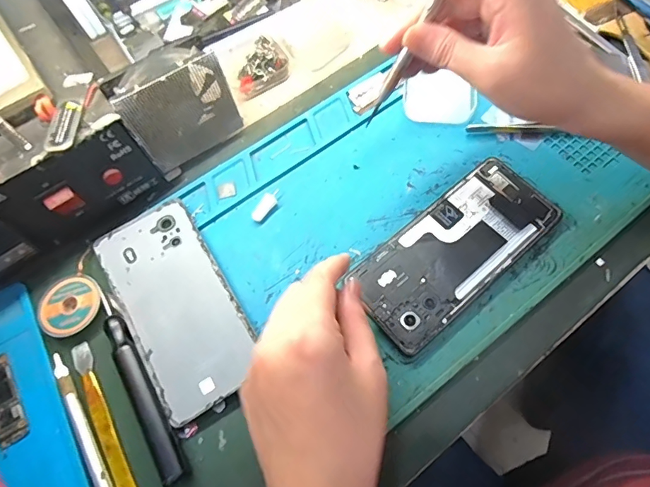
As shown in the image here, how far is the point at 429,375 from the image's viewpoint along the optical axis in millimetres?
296

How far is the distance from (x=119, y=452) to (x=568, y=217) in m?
0.35

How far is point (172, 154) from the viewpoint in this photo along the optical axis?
378mm

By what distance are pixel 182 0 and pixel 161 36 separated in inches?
1.76

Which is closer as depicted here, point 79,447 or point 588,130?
point 588,130

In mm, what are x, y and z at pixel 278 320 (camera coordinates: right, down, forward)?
(-24, 40, 237)

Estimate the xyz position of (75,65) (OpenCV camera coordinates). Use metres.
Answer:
(-0.177, -0.127, 0.339)

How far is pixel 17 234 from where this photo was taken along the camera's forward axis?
1.067 ft

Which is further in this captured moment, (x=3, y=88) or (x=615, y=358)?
(x=615, y=358)

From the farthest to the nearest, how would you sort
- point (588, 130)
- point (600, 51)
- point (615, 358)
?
point (615, 358), point (600, 51), point (588, 130)

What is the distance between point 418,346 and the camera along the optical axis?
29.9 cm

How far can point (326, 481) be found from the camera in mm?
211

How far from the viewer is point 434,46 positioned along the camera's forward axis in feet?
0.89

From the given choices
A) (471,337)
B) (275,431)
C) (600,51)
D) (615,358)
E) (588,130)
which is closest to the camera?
(275,431)

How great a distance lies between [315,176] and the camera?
1.220 ft

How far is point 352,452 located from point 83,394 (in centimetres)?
20.4

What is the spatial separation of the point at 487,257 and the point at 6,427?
0.34 metres

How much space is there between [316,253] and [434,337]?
10.8 cm

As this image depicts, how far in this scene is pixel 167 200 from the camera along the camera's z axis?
0.37 metres

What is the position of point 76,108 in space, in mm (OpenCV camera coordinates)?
(-163, -90, 315)

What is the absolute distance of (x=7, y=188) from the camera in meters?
0.30

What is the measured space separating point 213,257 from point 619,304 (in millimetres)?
509

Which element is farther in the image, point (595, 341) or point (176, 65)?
point (595, 341)
